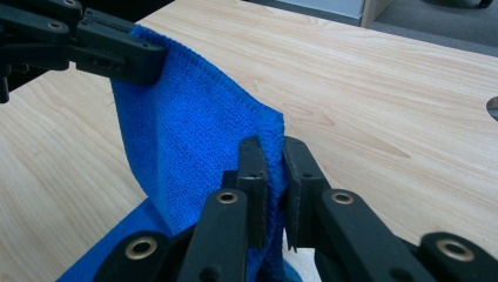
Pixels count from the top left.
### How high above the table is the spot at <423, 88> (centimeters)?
0.0 centimeters

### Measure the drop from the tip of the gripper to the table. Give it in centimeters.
10.9 centimeters

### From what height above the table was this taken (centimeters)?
20.1 centimeters

